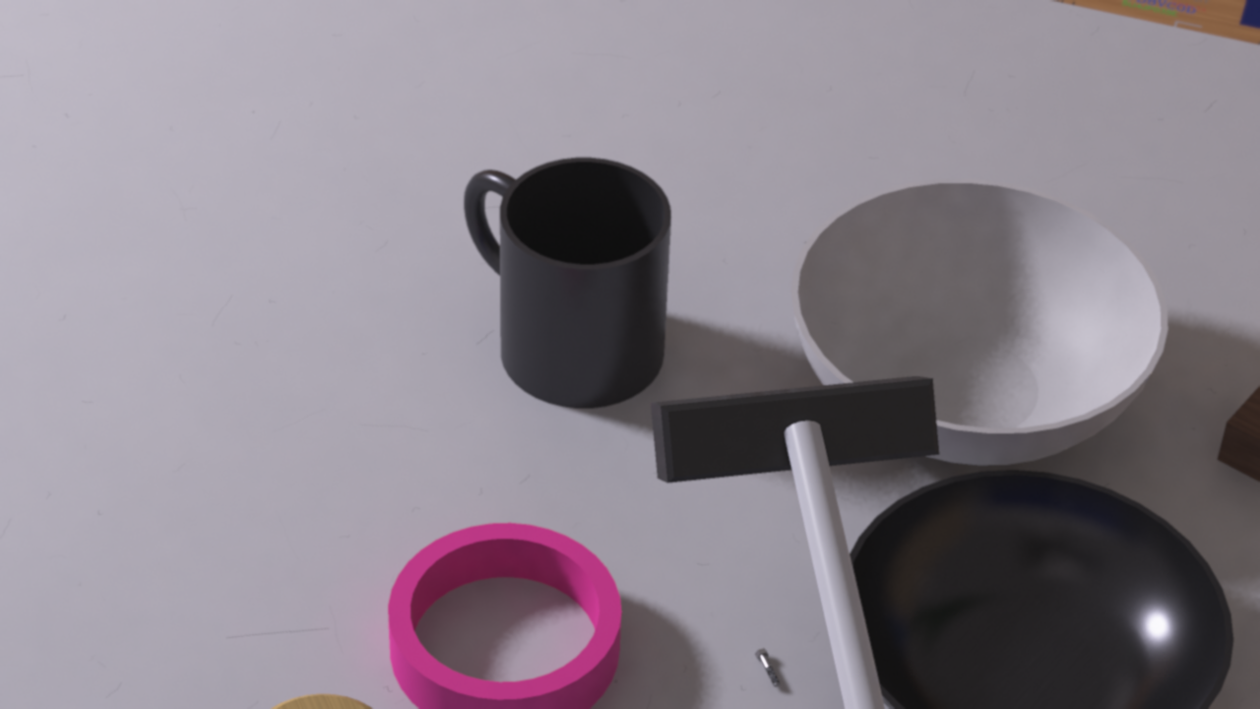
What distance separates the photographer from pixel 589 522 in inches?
46.14

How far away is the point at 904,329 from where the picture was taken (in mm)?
1257

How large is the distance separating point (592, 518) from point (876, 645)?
5.63 inches

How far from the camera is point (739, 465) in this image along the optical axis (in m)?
0.882

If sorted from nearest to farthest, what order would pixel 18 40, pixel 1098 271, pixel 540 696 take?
1. pixel 540 696
2. pixel 1098 271
3. pixel 18 40

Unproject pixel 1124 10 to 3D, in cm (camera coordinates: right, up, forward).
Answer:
(50.2, 34.9, 278.6)

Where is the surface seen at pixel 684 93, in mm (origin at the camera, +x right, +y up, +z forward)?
(28, 132, 1387)

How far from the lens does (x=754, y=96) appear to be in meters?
1.386

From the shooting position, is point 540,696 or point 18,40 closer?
point 540,696

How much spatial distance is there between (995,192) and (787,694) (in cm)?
27.8

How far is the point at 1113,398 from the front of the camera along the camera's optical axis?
1.200m

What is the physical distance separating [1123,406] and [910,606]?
0.129m

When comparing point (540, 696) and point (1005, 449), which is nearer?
point (540, 696)

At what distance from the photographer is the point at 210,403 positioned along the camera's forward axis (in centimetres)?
121.7

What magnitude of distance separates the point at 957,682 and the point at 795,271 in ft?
0.671

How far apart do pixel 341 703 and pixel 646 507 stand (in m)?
0.279

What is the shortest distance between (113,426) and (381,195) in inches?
7.58

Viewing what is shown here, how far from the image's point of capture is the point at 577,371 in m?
1.206

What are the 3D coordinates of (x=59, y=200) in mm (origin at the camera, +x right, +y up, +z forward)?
(-273, 74, 1313)

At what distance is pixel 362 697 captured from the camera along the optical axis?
109.9cm

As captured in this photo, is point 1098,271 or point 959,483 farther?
point 1098,271

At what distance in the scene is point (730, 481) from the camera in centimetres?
119.2

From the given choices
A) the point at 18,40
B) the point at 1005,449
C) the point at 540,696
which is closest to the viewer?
the point at 540,696
